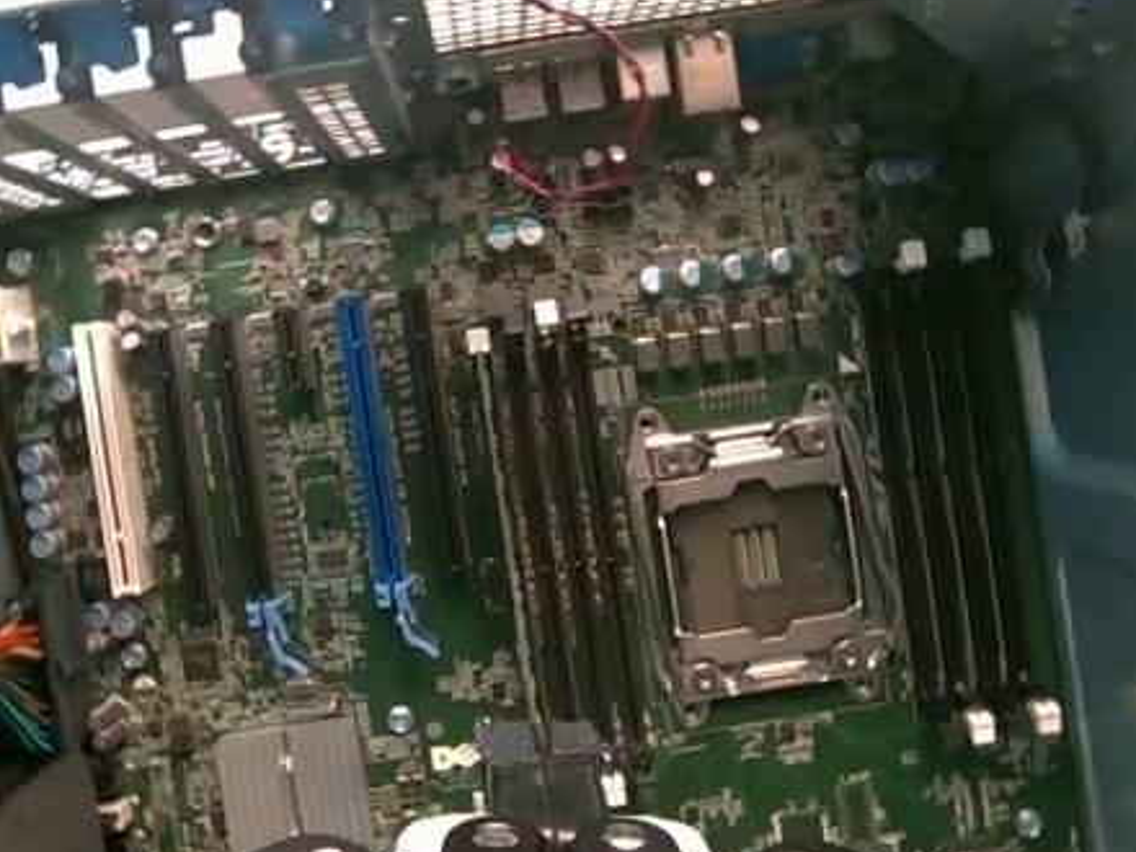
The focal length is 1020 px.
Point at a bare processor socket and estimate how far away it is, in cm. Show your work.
Pixel: (757, 553)
Edges: (744, 428), (778, 687)
Size in the image = sqrt((778 - 744)^2 + (687 - 428)^2) = 261 px
Real size ≈ 8.3 cm
Distance = focal length * real size / size in the image = 1020 * 8.3 / 261 = 32.4 cm
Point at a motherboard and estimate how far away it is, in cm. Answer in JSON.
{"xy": [445, 587], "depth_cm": 33.1}
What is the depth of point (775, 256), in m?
0.322
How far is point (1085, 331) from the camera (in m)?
0.294
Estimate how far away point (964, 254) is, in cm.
31.6
